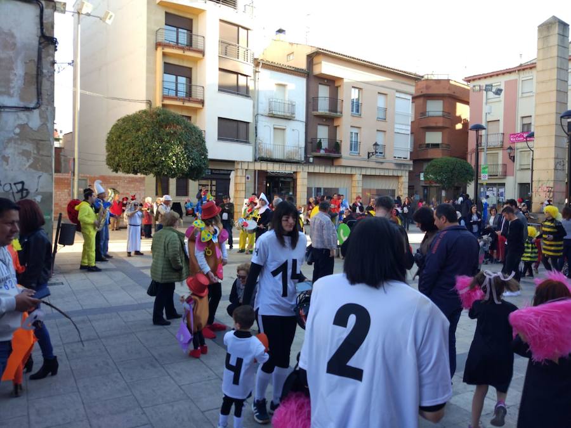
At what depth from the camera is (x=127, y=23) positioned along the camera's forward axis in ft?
88.3

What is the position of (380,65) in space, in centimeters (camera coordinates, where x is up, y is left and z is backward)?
(1153, -736, -3478)

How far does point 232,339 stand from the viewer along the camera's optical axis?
11.6 ft

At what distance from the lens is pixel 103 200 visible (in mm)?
11430

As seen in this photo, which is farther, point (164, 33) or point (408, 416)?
point (164, 33)

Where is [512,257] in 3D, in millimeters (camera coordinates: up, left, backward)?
(-843, -4379, -8625)

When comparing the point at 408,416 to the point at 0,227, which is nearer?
the point at 408,416

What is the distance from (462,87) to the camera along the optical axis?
44.3 metres

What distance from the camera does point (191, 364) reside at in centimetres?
500

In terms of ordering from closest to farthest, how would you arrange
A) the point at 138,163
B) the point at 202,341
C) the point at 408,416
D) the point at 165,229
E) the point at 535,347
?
the point at 408,416 → the point at 535,347 → the point at 202,341 → the point at 165,229 → the point at 138,163

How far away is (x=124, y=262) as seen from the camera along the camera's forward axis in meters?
11.8

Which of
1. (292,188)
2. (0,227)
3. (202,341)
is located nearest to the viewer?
(0,227)

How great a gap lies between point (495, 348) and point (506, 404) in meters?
1.03

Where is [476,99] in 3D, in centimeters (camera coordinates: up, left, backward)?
(1051, -1745, -4100)

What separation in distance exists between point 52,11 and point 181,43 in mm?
18302

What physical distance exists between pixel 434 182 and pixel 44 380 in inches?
1487

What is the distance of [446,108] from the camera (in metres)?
43.3

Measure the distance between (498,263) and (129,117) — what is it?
58.2 ft

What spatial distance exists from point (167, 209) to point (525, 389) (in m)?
12.4

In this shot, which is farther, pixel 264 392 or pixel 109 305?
pixel 109 305

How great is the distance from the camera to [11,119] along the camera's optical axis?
9.09 m

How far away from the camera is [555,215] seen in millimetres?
9773

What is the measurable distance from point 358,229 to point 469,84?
46.6 m
